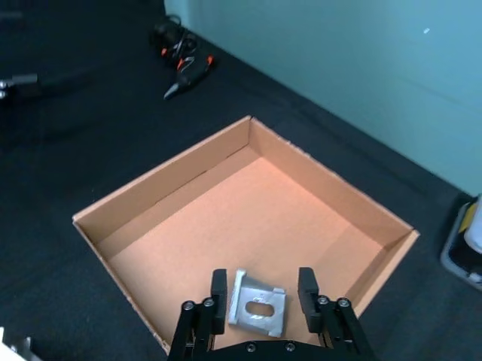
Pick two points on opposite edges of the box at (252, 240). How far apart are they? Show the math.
True size ~ 20.9 cm
Opposite edges: (140, 315), (343, 180)
Apparent size = sqrt((343 - 140)**2 + (315 - 180)**2) = 244 px
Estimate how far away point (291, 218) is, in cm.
29.3
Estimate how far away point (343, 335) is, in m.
0.122
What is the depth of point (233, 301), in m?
0.228
